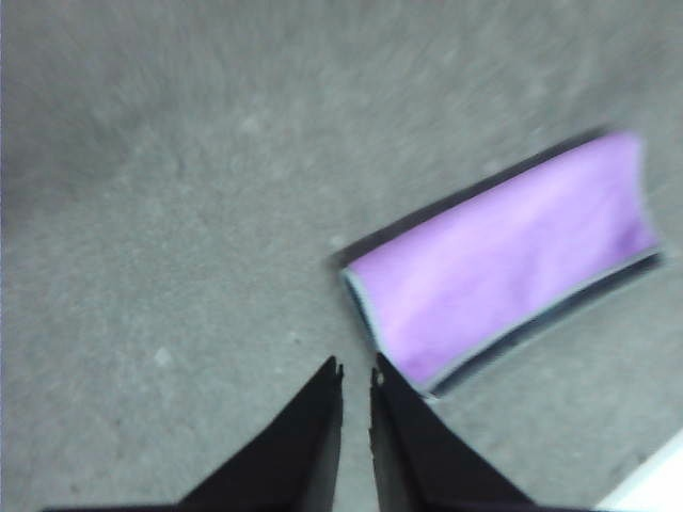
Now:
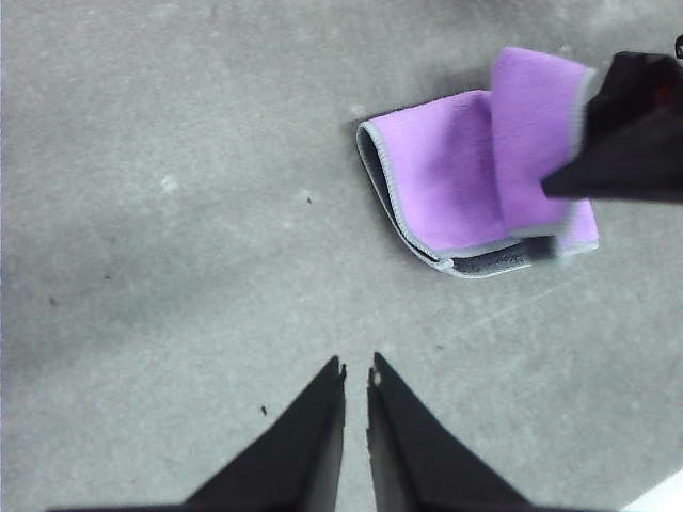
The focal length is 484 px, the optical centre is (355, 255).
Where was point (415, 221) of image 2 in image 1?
[397, 353]
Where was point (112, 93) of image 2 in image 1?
[89, 276]
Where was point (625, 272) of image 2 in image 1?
[577, 344]
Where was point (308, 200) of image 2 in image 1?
[297, 341]
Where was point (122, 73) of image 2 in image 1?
[95, 252]
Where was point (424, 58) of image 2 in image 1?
[399, 172]
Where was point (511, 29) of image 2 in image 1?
[484, 123]
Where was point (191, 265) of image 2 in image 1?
[195, 427]
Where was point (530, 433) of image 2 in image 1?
hidden
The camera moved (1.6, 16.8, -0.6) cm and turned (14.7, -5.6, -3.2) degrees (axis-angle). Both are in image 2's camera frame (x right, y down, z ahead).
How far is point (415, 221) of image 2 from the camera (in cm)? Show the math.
In image 1: (397, 353)
Lens distortion: small
Without the rotation = (397, 353) rotated by (-14.7, 5.6, 3.2) degrees = (442, 499)
Shift in y = 499 - 221 = 278 px
Pixels from centre = 499 - 255 = 244 px
Depth = (focal length * move down - pixels from centre * move ahead) / shift = (484 * 16.8 - 244 * (-0.6)) / 278 = (8131.2 - (-146.4)) / 278 = 8277.6 / 278 = 29.8 cm
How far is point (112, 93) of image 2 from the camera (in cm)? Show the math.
In image 1: (89, 276)
Lens distortion: small
Without the rotation = (89, 276) rotated by (-14.7, 5.6, 3.2) degrees = (134, 387)
Shift in y = 387 - 93 = 294 px
Pixels from centre = 387 - 255 = 132 px
Depth = (focal length * move down - pixels from centre * move ahead) / shift = (484 * 16.8 - 132 * (-0.6)) / 294 = (8131.2 - (-79.2)) / 294 = 8210.4 / 294 = 27.9 cm
